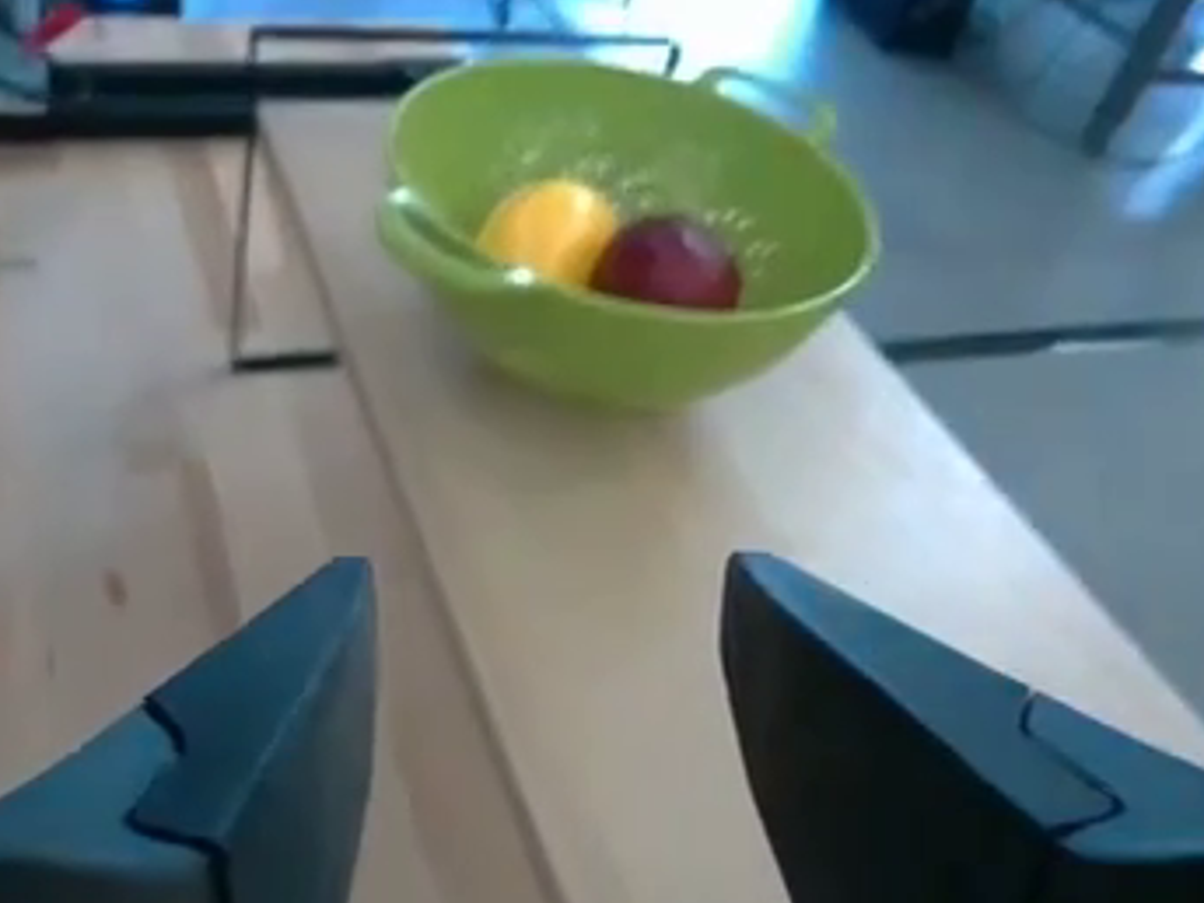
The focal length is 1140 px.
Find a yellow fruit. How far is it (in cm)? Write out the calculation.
Position in the image: (547, 232)
Opposite edges: (506, 202), (597, 255)
Size in the image = sqrt((597 - 506)**2 + (255 - 202)**2) = 105 px
Actual size ~ 3.4 cm
Distance from the camera = focal length * actual size / size in the image = 1140 * 3.4 / 105 = 36.9 cm
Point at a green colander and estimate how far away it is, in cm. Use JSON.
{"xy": [516, 120], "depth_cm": 39.9}
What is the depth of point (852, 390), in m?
0.405
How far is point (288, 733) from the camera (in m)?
0.071
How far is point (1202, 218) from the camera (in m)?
2.910
